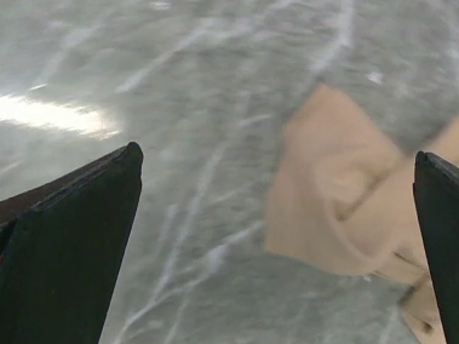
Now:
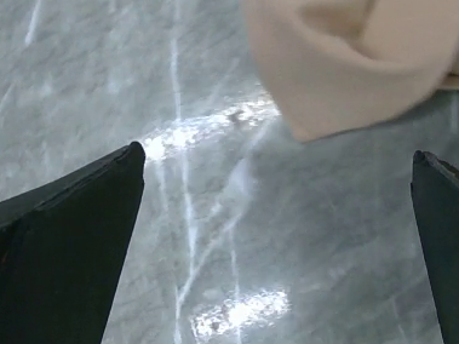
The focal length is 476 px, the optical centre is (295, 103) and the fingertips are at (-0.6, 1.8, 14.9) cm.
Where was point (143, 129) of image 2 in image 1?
[170, 193]
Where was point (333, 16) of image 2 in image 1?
[337, 206]
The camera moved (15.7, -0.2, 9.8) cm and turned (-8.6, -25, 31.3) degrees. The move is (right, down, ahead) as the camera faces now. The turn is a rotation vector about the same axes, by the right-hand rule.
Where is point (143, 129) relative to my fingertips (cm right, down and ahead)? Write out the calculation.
In image 1: (170, 193)
Lens distortion: small
With the camera's turn undone = (170, 193) rotated by (8.6, 25, -31.3) degrees = (417, 118)
Shift in x = 417 − 143 = 274 px
Pixels from centre = 417 − 295 = 122 px
Depth = (focal length × move right − pixels from centre × move ahead) ÷ shift = (476 × 15.7 − 122 × 9.8) ÷ 274 = (7473.2 − 1195.6) ÷ 274 = 6277.6 ÷ 274 = 22.9 cm
Right of the camera = (x − centre x) × depth ÷ focal length = (143 − 295) × 22.9 ÷ 476 = -7.3 cm
Down from the camera = (y − centre y) × depth ÷ focal length = (129 − 103) × 22.9 ÷ 476 = 1.3 cm
Offset = (right, down, depth) − fingertips = (-7.3, 1.3, 22.9) − (-0.6, 1.8, 14.9) = (-6.7, -0.5, 8.0) cm
If I closed now, would that point be between the fingertips? no
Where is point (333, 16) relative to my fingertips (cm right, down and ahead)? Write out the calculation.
In image 1: (337, 206)
Lens distortion: small
With the camera's turn undone = (337, 206) rotated by (8.6, 25, -31.3) degrees = (594, 42)
Shift in x = 594 − 333 = 261 px
Pixels from centre = 594 − 295 = 299 px
Depth = (focal length × move right − pixels from centre × move ahead) ÷ shift = (476 × 15.7 − 299 × 9.8) ÷ 261 = (7473.2 − 2930.2) ÷ 261 = 4543 ÷ 261 = 17.4 cm
Right of the camera = (x − centre x) × depth ÷ focal length = (333 − 295) × 17.4 ÷ 476 = 1.4 cm
Down from the camera = (y − centre y) × depth ÷ focal length = (16 − 103) × 17.4 ÷ 476 = -3.2 cm
Offset = (right, down, depth) − fingertips = (1.4, -3.2, 17.4) − (-0.6, 1.8, 14.9) = (2.0, -5.0, 2.5) cm
If I closed now, would that point be between the fingertips? no
